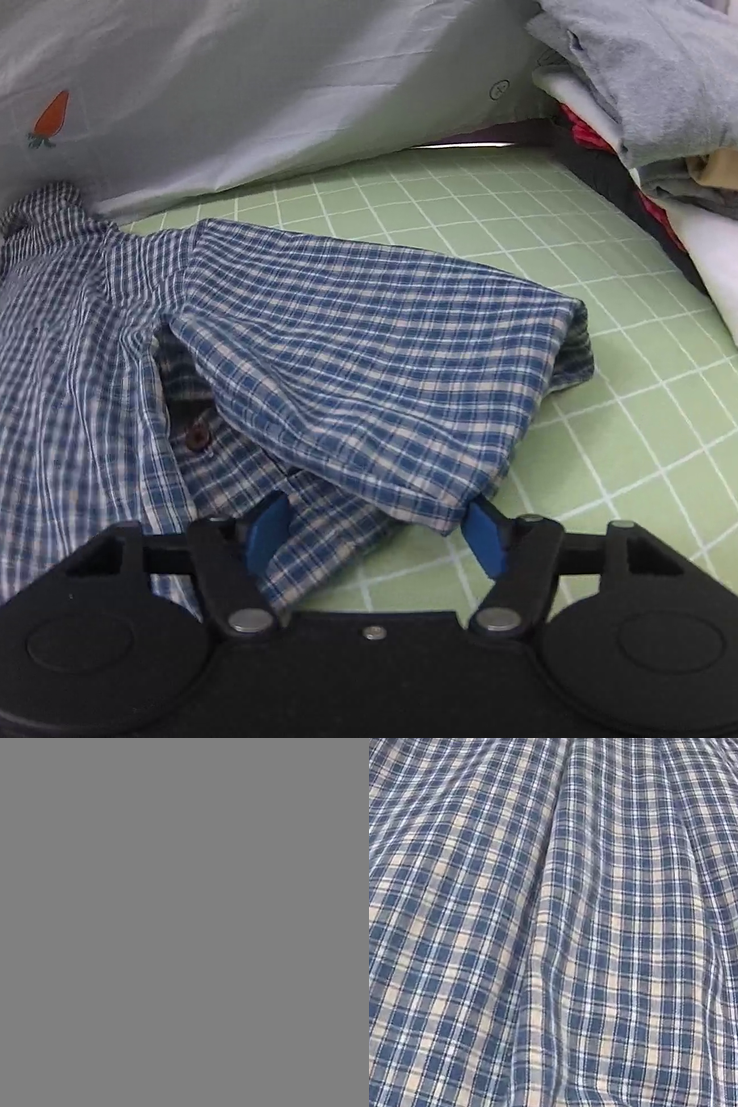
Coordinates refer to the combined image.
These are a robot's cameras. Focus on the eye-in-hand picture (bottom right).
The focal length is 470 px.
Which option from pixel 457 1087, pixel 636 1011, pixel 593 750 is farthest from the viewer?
pixel 593 750

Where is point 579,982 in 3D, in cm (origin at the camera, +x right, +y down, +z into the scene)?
(1.0, 2.1, 17.0)

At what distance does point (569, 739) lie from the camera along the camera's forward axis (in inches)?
9.66

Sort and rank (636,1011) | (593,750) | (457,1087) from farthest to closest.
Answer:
(593,750) > (636,1011) > (457,1087)

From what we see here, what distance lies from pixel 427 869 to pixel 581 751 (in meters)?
0.11

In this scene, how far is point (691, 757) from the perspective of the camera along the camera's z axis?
256 mm

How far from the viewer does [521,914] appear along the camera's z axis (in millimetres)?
180

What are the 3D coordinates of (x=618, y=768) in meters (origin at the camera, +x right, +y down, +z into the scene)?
(0.036, -0.080, 0.237)

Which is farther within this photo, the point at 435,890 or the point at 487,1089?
the point at 435,890

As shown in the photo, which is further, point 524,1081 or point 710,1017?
point 710,1017

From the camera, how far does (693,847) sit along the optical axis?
8.69 inches

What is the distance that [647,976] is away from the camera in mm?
178

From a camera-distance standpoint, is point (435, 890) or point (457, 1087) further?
point (435, 890)

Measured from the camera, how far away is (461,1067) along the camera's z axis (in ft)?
0.48

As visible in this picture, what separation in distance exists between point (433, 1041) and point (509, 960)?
4.0cm

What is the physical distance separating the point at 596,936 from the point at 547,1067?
5.7 centimetres

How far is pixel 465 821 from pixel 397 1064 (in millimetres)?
106

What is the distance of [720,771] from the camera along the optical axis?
0.25 m

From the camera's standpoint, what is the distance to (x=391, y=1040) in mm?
149

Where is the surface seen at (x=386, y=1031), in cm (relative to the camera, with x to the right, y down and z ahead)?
(-5.6, 3.6, 15.0)

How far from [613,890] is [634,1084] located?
8.0 centimetres

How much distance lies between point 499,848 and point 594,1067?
9.5 cm

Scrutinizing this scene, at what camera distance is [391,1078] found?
0.14m
